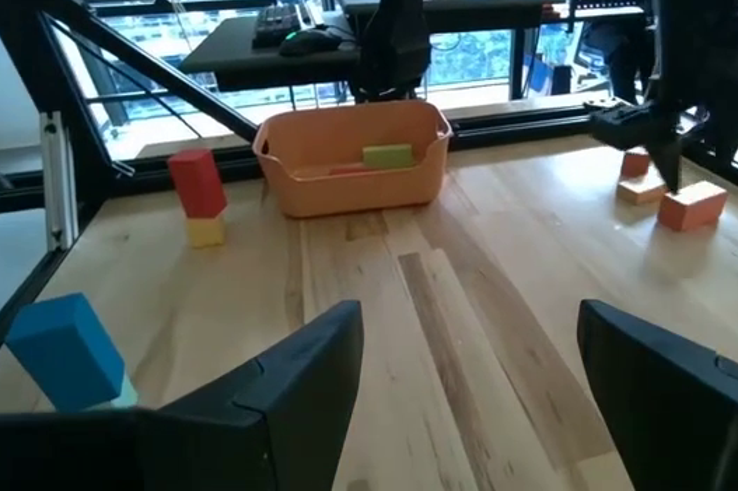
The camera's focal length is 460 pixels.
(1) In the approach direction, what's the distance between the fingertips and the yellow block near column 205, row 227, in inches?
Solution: 12.8 inches
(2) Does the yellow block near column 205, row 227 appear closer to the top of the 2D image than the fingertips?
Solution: yes
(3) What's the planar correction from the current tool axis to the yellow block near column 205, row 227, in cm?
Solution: left by 23.5 centimeters and down by 8.9 centimeters
